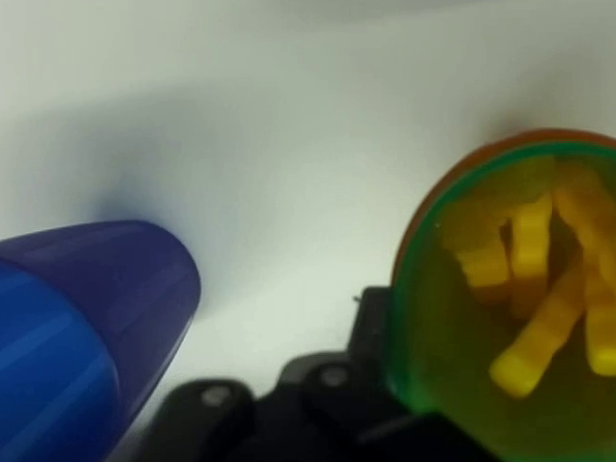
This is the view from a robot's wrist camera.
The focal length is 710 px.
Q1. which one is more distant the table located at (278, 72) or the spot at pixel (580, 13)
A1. table located at (278, 72)

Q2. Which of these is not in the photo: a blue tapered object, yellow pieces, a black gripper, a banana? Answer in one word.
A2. Banana

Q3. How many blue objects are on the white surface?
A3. There is one blue object.

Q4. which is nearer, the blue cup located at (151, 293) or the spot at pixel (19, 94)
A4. blue cup located at (151, 293)

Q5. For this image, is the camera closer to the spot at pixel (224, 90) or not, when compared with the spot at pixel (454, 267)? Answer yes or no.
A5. no

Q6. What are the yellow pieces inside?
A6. a green cup with an orange rim

